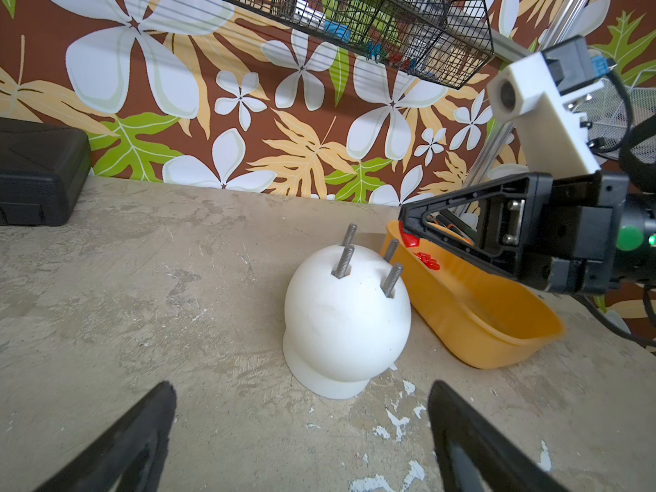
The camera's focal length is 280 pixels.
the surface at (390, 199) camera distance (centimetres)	80
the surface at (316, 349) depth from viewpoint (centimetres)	21
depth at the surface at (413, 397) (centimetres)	29
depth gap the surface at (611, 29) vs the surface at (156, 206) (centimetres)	23
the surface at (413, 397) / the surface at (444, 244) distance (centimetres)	17
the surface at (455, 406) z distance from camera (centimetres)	8
